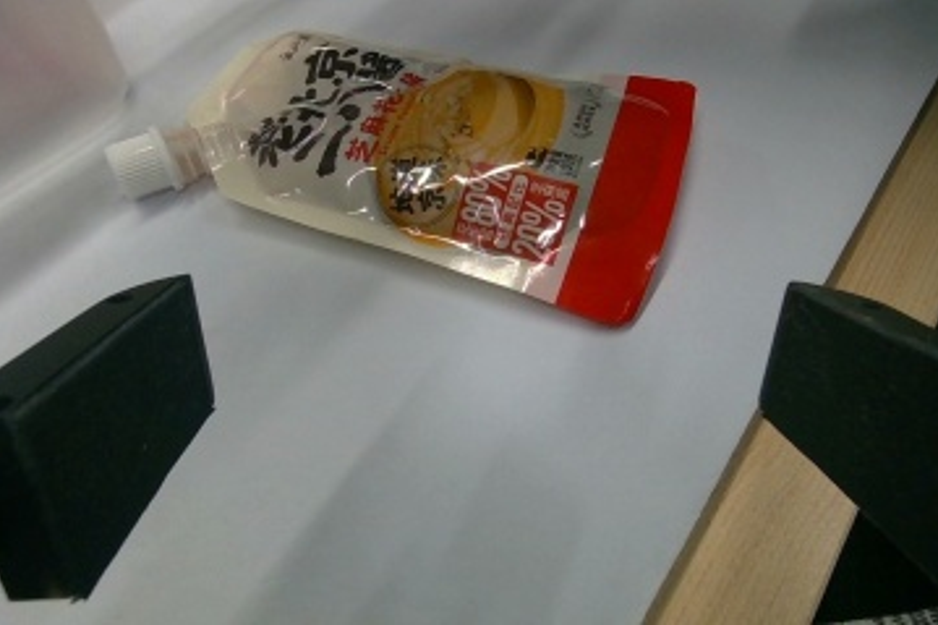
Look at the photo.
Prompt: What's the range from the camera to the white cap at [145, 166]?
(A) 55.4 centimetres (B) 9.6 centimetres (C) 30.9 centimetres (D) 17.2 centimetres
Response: D

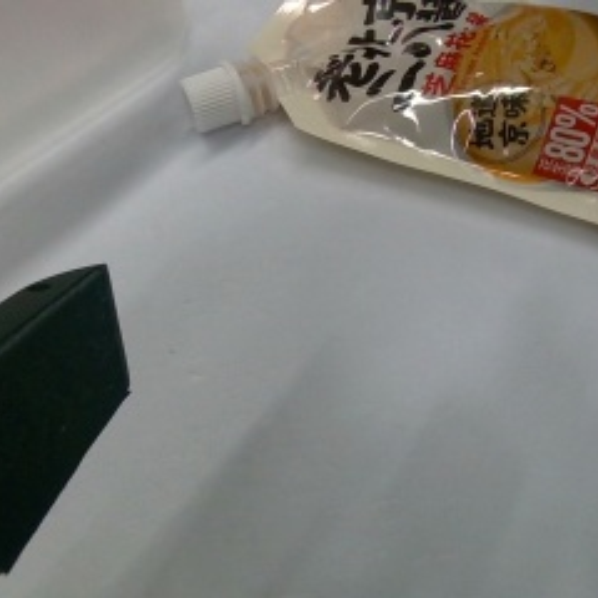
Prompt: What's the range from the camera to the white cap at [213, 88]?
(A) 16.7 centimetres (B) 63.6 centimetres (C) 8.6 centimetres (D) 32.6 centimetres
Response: A

